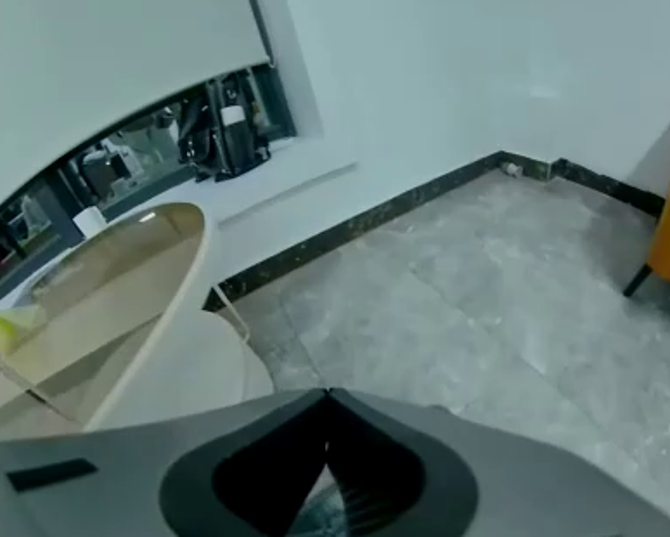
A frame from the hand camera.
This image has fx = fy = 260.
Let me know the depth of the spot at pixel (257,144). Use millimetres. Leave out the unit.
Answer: 720
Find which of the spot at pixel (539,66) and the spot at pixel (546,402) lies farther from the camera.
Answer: spot at pixel (539,66)
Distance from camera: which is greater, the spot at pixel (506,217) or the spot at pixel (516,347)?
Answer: spot at pixel (506,217)
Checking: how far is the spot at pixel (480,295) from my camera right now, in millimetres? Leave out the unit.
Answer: 673
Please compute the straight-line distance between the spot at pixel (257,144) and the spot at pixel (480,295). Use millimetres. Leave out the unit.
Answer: 776
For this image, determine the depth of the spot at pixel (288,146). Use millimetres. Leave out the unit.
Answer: 815
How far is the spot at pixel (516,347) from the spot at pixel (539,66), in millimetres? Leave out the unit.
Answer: 1186
